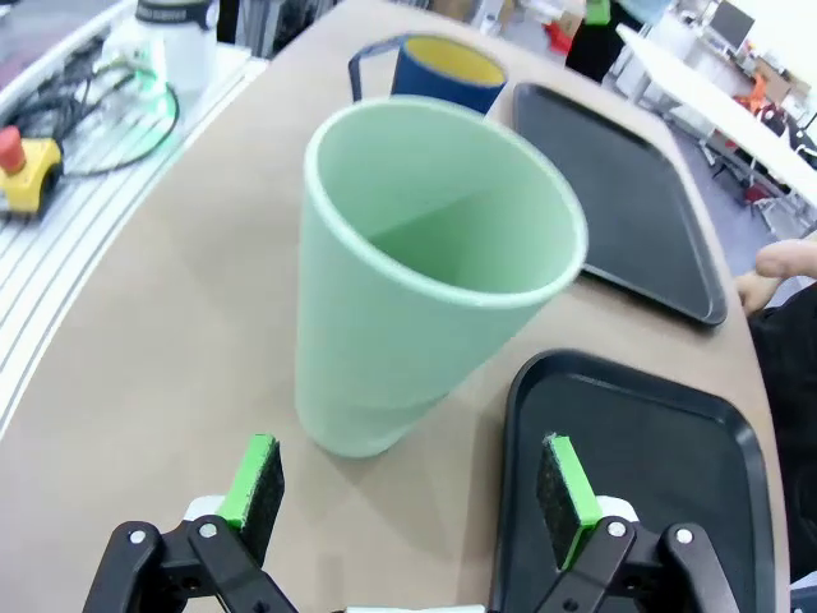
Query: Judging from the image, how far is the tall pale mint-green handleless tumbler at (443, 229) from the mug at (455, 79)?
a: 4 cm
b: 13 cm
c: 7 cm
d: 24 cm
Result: b
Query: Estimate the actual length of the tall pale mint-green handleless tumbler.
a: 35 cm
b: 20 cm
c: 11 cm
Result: c
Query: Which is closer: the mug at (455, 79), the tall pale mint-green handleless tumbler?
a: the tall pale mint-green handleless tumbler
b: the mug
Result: a
